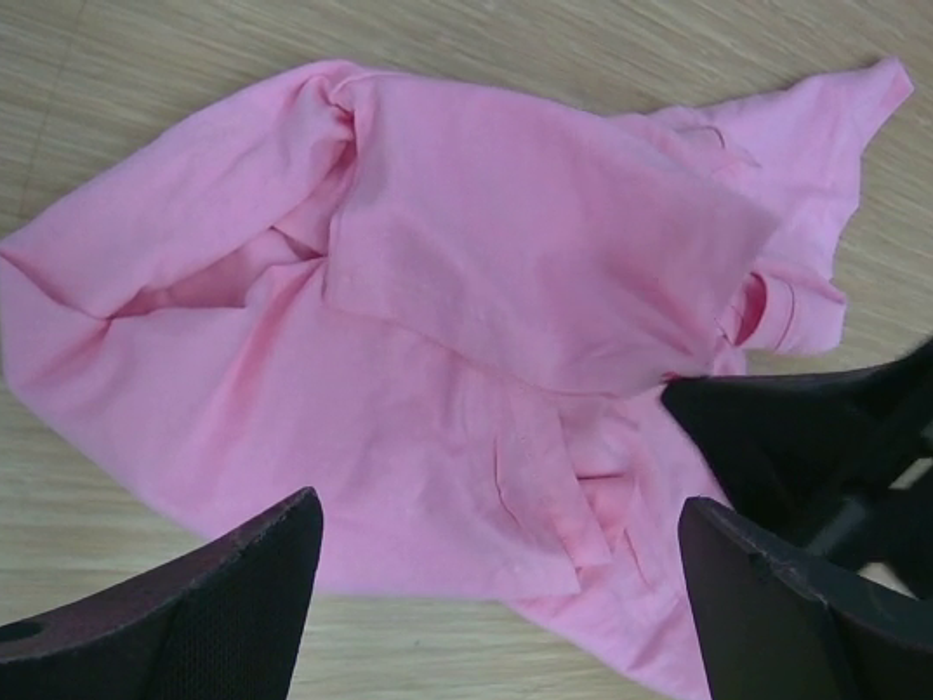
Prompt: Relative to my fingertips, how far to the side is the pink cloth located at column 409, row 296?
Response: For the fingers to line up with the pink cloth located at column 409, row 296, the hand should shift 4.2 centimetres to the left.

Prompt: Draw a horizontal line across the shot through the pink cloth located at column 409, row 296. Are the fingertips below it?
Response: Yes.

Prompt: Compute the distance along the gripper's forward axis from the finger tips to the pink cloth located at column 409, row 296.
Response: Along the gripper's pointing direction, the pink cloth located at column 409, row 296 lies ahead of the fingertips by 13.9 centimetres.

